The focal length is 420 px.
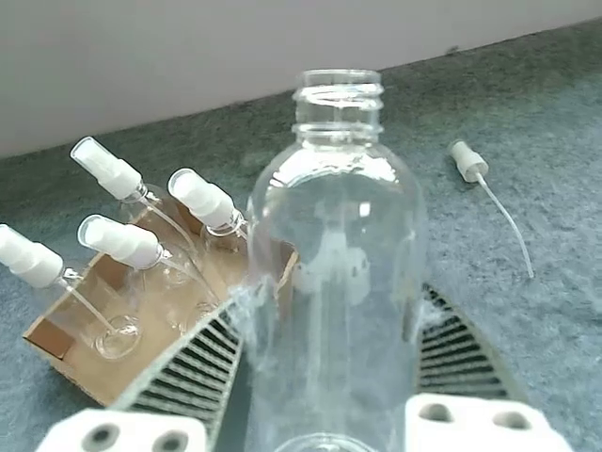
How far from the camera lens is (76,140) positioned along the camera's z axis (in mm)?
501

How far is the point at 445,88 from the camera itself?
0.439 m

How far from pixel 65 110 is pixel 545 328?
0.539 m

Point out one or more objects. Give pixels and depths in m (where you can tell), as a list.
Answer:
- clear bottle (334, 265)
- cardboard box (66, 344): 0.342 m

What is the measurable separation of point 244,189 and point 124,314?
153mm

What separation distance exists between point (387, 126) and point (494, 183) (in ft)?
0.385

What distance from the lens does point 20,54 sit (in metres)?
0.447

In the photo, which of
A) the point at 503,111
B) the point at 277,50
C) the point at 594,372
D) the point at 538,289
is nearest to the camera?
the point at 594,372

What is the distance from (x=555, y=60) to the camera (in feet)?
1.424

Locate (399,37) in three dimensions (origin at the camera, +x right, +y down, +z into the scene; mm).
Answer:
(114, -215, 490)

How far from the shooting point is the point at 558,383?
27.0cm

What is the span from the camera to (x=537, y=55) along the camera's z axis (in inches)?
17.44

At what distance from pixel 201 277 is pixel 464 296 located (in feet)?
0.688

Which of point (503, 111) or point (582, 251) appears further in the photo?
point (503, 111)

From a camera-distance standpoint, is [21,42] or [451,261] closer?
[451,261]

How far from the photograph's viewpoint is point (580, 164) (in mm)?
359

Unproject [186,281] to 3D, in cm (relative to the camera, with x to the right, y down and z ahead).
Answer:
(-9.6, 4.8, 36.1)

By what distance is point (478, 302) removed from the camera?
30.9cm
